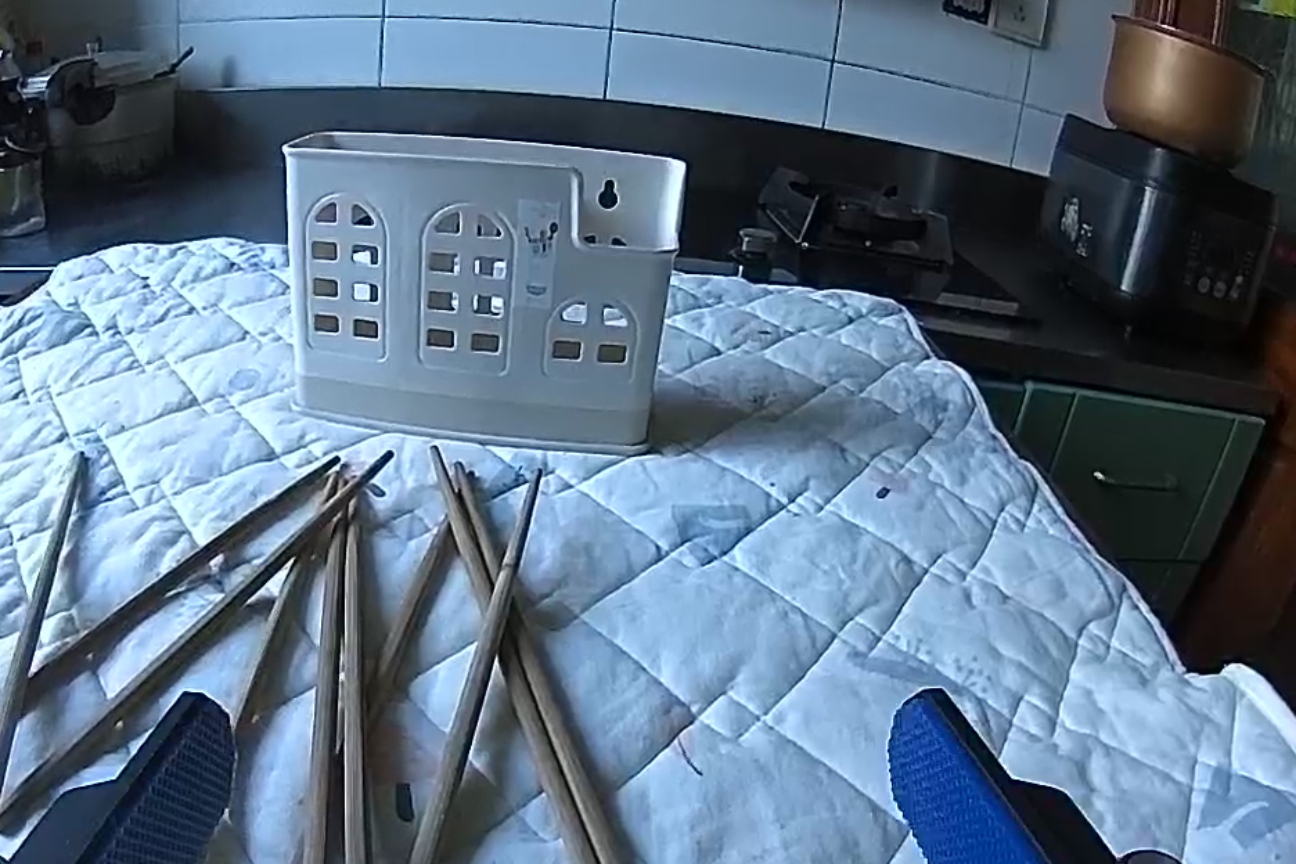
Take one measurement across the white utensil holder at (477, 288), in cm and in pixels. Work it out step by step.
Real size ≈ 18.5 cm
Opposite edges: (292, 273), (664, 308)
Size in the image = √((664 - 292)² + (308 - 273)²) = 374 px
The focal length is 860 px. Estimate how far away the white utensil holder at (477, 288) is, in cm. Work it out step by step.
Distance from the camera = focal length · real size / size in the image = 860 · 18.5 / 374 = 42.5 cm
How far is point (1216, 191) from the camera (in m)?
0.71
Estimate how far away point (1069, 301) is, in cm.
91.0
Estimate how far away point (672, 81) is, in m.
1.13
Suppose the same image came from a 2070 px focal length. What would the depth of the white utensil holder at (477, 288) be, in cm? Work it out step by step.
Distance from the camera = focal length · real size / size in the image = 2070 · 18.5 / 374 = 102.4 cm
